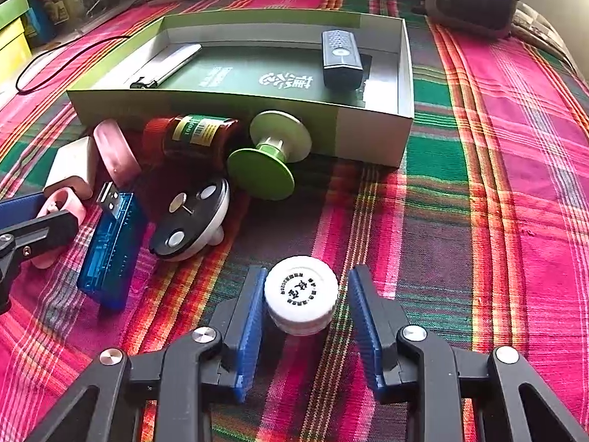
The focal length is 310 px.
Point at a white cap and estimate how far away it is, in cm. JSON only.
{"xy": [302, 295], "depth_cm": 10.6}
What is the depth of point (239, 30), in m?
0.264
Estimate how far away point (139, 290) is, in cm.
12.5
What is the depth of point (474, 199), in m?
0.152
